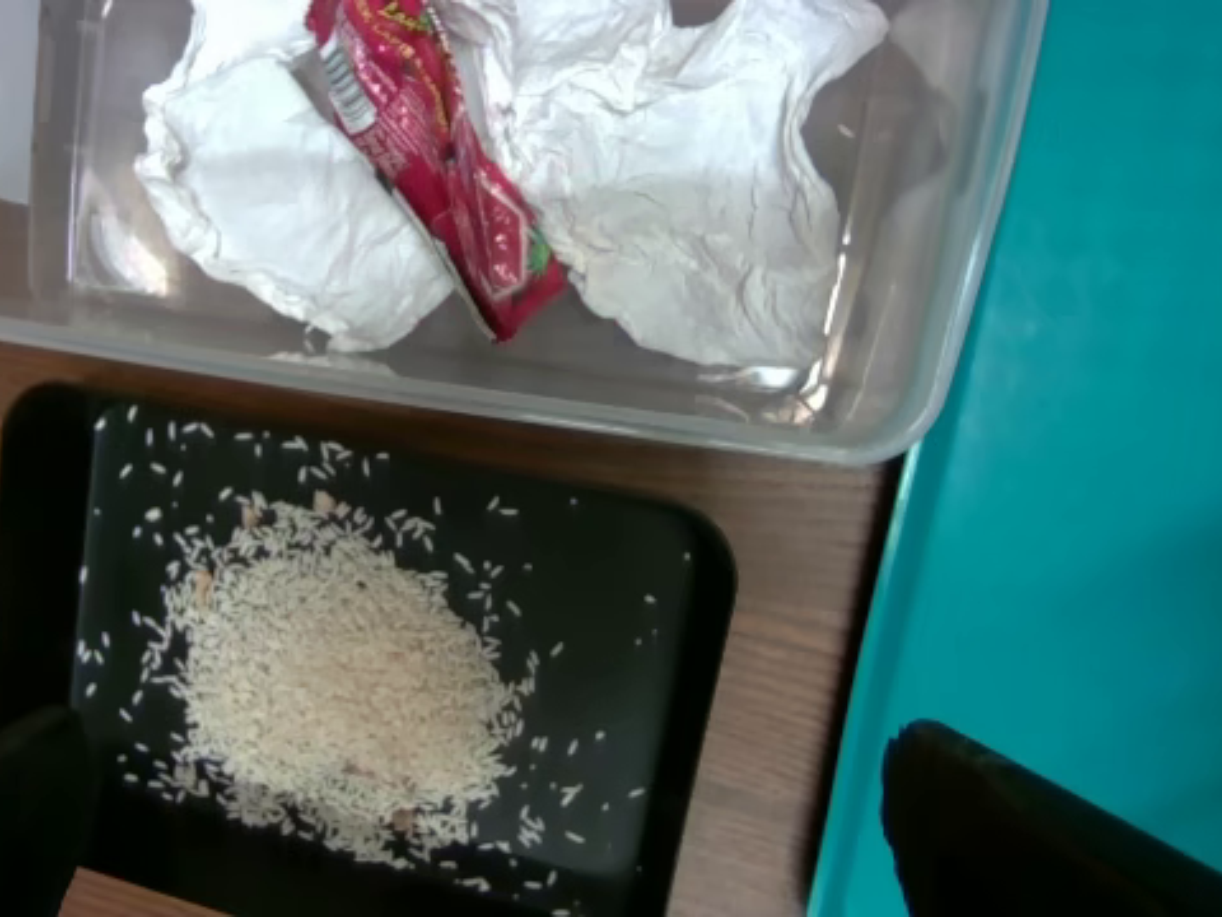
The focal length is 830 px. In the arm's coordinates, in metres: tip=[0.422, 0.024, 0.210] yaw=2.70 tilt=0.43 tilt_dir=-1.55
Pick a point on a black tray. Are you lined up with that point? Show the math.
Black tray: at (612, 548)
Where the gripper would land: (606, 510)
Offset right in the image: about 0.003 m
Offset up in the image: about -0.013 m
Image right, in the arm's axes = (cos(yaw), sin(yaw)) = (cos(2.70), sin(2.70)) = (-0.904, 0.427)
Image up, in the arm's axes = (-sin(yaw), cos(yaw)) = (-0.427, -0.904)
Move = offset right * image right + offset up * image up = 0.003 * (-0.904, 0.427) + (-0.013) * (-0.427, -0.904) = (0.003, 0.013) m
Goal = tip + move = (0.422, 0.024) + (0.003, 0.013) = (0.425, 0.037) m
Distance to move = sqrt(0.003^2 + 0.013^2) = 0.013 m
Lined up (within 0.02 m)? 0.013 < 0.02, so yes
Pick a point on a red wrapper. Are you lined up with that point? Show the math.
Red wrapper: at (416, 105)
Where the gripper would land: (606, 510)
Offset right in the image: about -0.061 m
Offset up in the image: about 0.135 m
Image right, in the arm's axes = (cos(yaw), sin(yaw)) = (cos(2.70), sin(2.70)) = (-0.904, 0.427)
Image up, in the arm's axes = (-sin(yaw), cos(yaw)) = (-0.427, -0.904)
Move = offset right * image right + offset up * image up = -0.061 * (-0.904, 0.427) + 0.135 * (-0.427, -0.904) = (-0.003, -0.148) m
Goal = tip + move = (0.422, 0.024) + (-0.003, -0.148) = (0.419, -0.124) m
Distance to move = sqrt((-0.003)^2 + (-0.148)^2) = 0.148 m
Lined up (within 0.02 m)? 0.148 >= 0.02, so no
